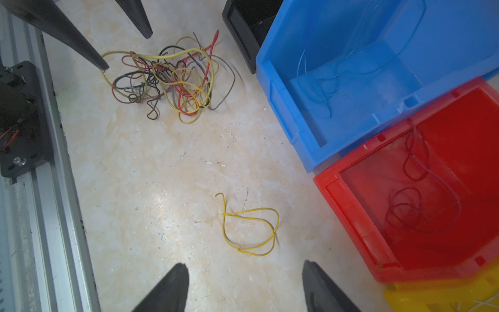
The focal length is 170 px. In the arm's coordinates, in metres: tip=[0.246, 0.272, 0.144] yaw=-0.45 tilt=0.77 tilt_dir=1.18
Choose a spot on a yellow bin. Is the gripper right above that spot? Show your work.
Yellow bin: pixel (447, 300)
Where the gripper would land: (253, 242)
Gap right in the picture ≈ 0.155 m
Gap up in the picture ≈ -0.032 m
Picture right, in the arm's axes = (cos(yaw), sin(yaw)) = (cos(-0.45), sin(-0.45)) = (0.900, -0.435)
Picture up, in the arm's axes = (-sin(yaw), cos(yaw)) = (0.435, 0.900)
Move = gap right * picture right + gap up * picture up = 0.155 * (0.900, -0.435) + (-0.032) * (0.435, 0.900) = (0.126, -0.096) m
Goal = tip + move = (0.246, 0.272) + (0.126, -0.096) = (0.372, 0.176) m
Distance to move = sqrt(0.126^2 + (-0.096)^2) = 0.158 m
Lined up (within 0.02 m)? 0.158 >= 0.02, so no
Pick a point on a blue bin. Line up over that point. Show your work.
Blue bin: pixel (356, 62)
Where the gripper would land: (253, 242)
Gap right in the picture ≈ 0.163 m
Gap up in the picture ≈ 0.247 m
Picture right, in the arm's axes = (cos(yaw), sin(yaw)) = (cos(-0.45), sin(-0.45)) = (0.900, -0.435)
Picture up, in the arm's axes = (-sin(yaw), cos(yaw)) = (0.435, 0.900)
Move = gap right * picture right + gap up * picture up = 0.163 * (0.900, -0.435) + 0.247 * (0.435, 0.900) = (0.254, 0.151) m
Goal = tip + move = (0.246, 0.272) + (0.254, 0.151) = (0.500, 0.423) m
Distance to move = sqrt(0.254^2 + 0.151^2) = 0.295 m
Lined up before moving (within 0.02 m)? 0.295 >= 0.02, so no
